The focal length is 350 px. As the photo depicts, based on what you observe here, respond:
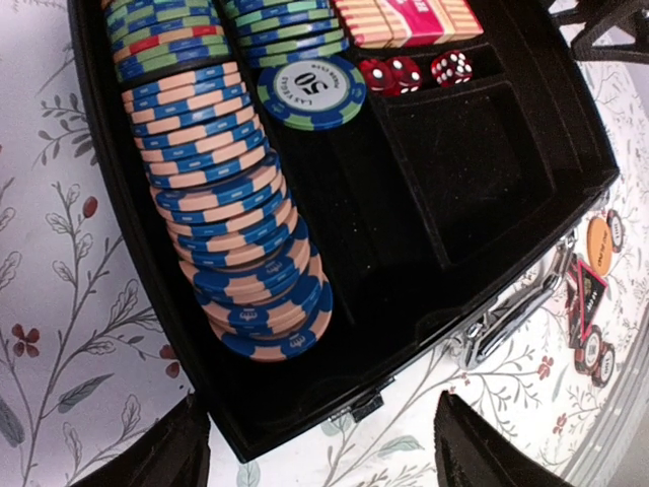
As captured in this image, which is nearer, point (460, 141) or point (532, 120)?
point (460, 141)

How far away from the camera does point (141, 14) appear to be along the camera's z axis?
77mm

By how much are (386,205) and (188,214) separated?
3.14 inches

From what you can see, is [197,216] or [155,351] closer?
[197,216]

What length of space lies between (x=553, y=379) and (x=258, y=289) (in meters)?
0.218

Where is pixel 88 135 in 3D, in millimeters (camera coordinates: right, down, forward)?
(-89, -40, 108)

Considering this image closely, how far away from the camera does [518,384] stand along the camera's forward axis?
0.570ft

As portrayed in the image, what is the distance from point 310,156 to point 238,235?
0.185ft

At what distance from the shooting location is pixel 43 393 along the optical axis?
0.302ft

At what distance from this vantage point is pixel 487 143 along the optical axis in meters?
0.170

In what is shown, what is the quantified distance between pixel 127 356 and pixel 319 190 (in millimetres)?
96

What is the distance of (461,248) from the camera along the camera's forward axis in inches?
5.61

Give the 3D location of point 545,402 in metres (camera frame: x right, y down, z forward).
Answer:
(0.152, 0.111, 0.184)

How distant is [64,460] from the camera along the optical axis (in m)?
0.091

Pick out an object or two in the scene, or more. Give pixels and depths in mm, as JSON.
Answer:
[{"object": "silver handle", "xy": [517, 305], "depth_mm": 174}]

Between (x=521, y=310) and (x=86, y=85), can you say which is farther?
(x=521, y=310)

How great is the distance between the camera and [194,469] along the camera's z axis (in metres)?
0.078

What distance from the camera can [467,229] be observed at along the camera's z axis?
15.3 cm
